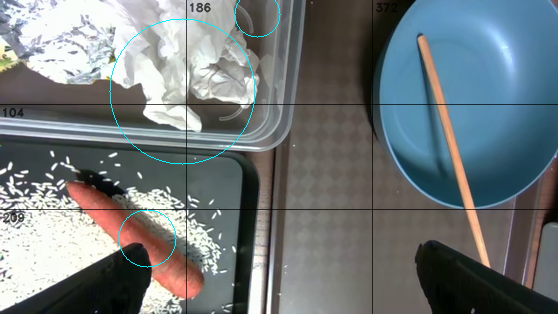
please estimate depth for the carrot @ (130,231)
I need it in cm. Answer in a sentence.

The depth is 22.0 cm.

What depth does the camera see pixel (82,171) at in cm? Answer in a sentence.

The depth is 22.6 cm.

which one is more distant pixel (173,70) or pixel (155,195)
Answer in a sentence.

The farther one is pixel (155,195).

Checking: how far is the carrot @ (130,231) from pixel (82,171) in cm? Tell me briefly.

Roughly 6.4 cm in a straight line.

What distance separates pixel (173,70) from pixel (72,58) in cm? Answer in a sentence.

My estimate is 6.8 cm.

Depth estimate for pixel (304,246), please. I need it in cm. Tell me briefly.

27.5 cm.

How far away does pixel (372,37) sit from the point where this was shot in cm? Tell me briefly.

Maybe 26.4 cm.

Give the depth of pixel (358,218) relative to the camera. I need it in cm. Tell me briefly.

28.3 cm, roughly.

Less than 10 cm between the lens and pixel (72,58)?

No

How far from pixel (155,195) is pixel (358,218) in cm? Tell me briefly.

About 19.1 cm, straight-line.

